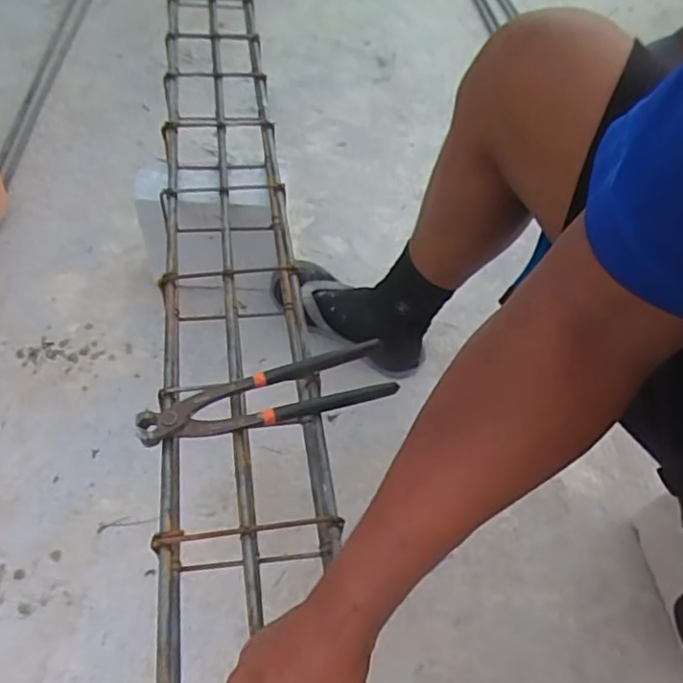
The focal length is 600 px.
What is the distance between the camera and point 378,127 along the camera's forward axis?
1304 millimetres

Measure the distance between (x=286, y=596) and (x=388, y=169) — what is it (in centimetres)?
84.1

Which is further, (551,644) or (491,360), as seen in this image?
(551,644)

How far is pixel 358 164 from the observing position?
1.220 metres

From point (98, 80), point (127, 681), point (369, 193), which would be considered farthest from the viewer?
point (98, 80)

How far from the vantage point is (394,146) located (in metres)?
1.265

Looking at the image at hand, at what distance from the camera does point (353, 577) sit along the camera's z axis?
331mm

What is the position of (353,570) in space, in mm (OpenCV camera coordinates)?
(7, 126, 332)

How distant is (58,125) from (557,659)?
4.121 ft

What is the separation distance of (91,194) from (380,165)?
0.558m

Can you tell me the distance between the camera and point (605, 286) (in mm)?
282

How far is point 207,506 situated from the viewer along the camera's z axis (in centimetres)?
73.6

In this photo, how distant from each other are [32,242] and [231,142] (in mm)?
415

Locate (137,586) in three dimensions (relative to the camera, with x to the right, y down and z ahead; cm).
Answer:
(-22.7, 27.3, 67.1)

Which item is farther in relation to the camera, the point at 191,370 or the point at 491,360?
the point at 191,370

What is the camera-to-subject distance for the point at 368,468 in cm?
78.1

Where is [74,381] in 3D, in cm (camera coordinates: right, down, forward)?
(-37.1, 5.5, 83.6)

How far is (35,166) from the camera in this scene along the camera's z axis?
1.149 meters

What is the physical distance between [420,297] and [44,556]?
53.7 centimetres

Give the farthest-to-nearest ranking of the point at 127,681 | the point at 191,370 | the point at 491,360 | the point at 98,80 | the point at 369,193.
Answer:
the point at 98,80
the point at 369,193
the point at 191,370
the point at 127,681
the point at 491,360

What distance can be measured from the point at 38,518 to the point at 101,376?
0.208 metres

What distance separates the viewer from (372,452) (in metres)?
0.791

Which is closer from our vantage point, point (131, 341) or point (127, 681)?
point (127, 681)
